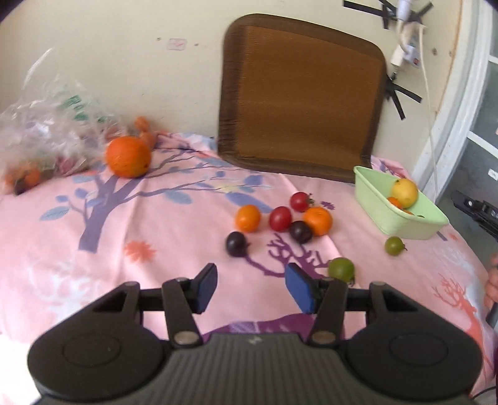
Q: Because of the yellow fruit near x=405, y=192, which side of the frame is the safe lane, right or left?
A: Left.
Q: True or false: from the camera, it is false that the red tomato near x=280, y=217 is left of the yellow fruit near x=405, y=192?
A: False.
